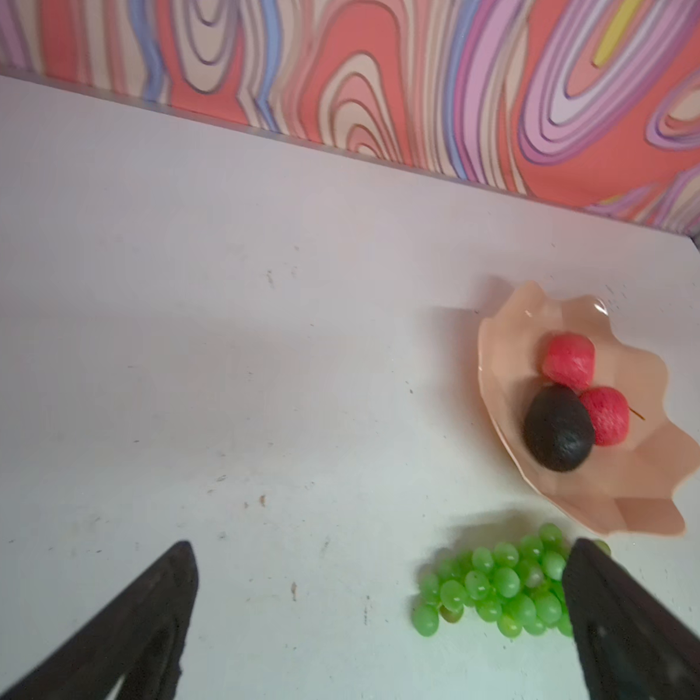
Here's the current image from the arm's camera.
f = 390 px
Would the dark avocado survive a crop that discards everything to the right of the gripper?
no

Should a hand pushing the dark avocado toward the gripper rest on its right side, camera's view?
yes

